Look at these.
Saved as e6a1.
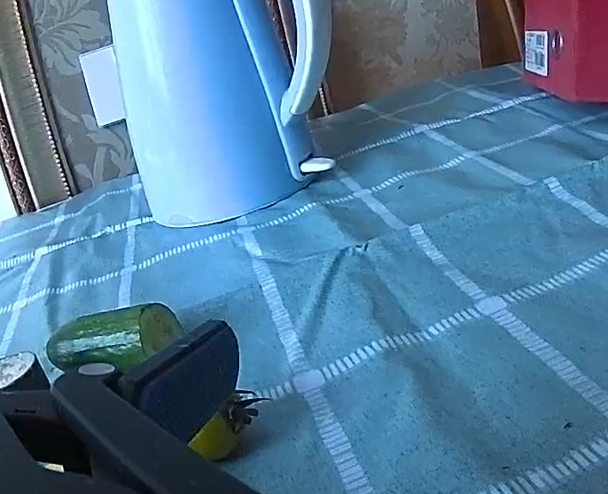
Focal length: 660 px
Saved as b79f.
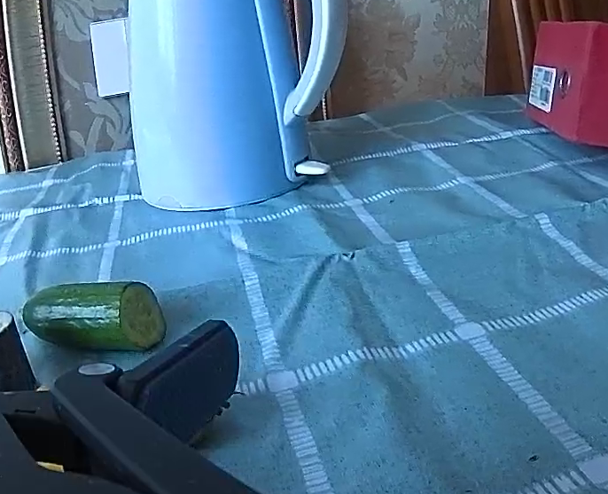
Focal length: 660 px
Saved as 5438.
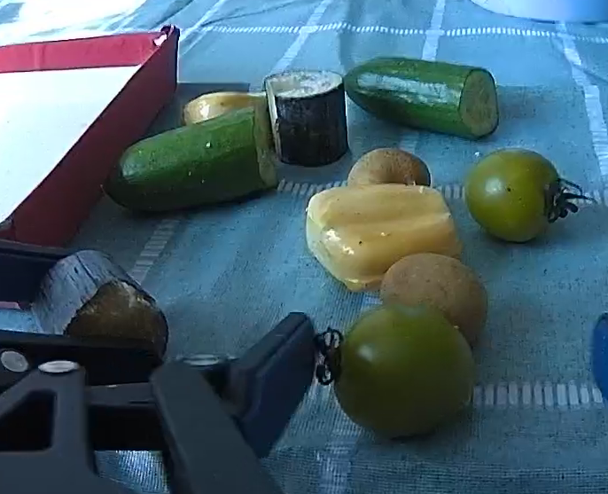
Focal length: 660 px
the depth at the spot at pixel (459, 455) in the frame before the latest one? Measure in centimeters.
Approximately 22.3 centimetres.
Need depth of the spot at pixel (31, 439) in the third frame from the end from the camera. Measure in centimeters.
About 9.0 centimetres.
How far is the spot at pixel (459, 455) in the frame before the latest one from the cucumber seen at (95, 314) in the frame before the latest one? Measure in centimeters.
About 18.2 centimetres, straight-line.
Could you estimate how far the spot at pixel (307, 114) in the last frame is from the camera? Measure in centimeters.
28.0 centimetres or so.
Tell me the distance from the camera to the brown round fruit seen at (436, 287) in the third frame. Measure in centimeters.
About 18.3 centimetres.
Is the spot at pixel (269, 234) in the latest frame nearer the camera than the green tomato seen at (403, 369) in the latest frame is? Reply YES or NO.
NO.
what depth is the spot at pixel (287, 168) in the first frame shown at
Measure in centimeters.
51.7 centimetres.
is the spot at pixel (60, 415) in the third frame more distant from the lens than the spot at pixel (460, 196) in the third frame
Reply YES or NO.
NO.
